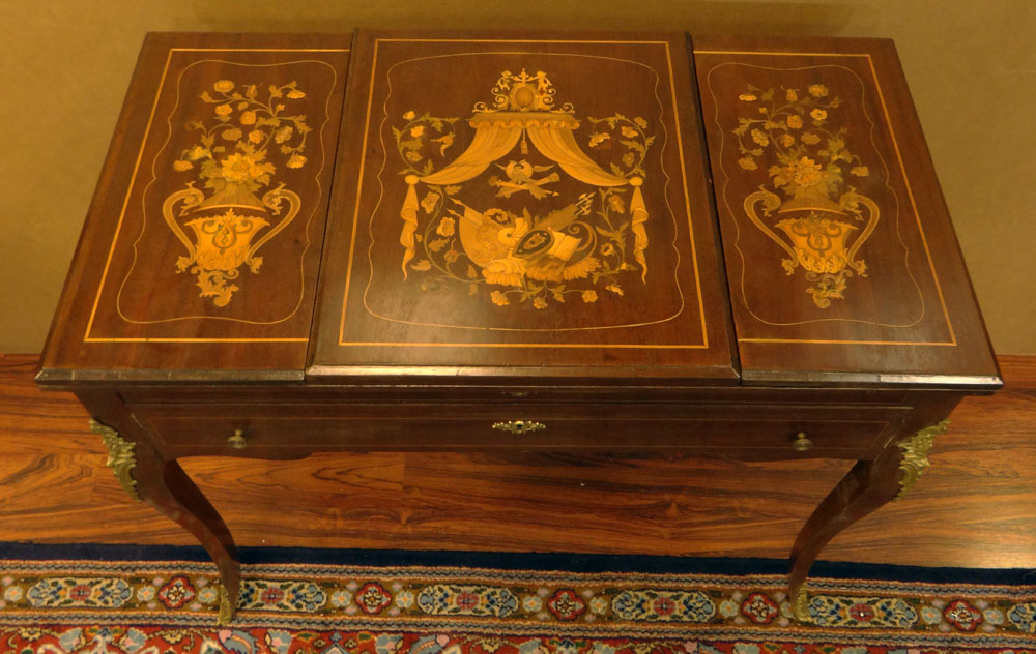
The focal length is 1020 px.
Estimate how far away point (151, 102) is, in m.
1.078
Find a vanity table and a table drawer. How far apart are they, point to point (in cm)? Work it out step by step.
Vanity table: at (516, 263), depth ~ 97.4 cm
Table drawer: at (522, 429), depth ~ 101.6 cm
Difference across the image ~ 16.4 cm
Depth difference = 101.6 - 97.4 = 4.2 cm
Straight-line distance = sqrt(difference across the image**2 + depth difference**2) = sqrt(16.4**2 + 4.2**2) = 16.9 cm
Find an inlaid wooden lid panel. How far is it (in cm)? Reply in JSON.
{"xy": [522, 213], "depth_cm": 100.4}
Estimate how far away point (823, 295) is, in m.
0.958
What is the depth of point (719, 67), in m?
1.106
